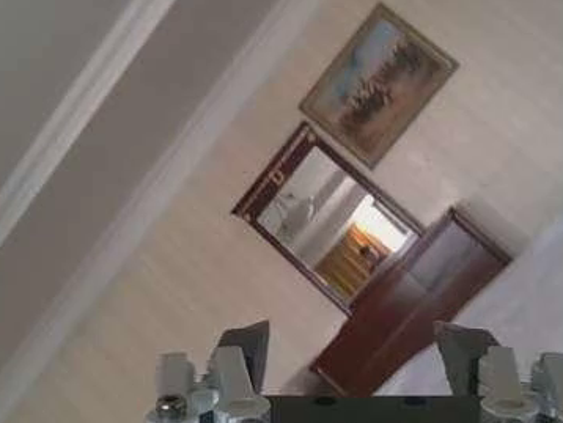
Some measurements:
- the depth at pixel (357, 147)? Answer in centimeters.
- 362.5cm
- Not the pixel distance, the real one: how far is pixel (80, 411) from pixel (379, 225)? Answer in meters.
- 2.445m
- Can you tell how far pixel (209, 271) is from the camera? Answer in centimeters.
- 397.6cm
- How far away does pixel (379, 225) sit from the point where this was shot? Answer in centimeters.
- 356.8cm
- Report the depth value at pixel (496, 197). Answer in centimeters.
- 337.5cm
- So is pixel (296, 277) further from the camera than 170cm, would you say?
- yes
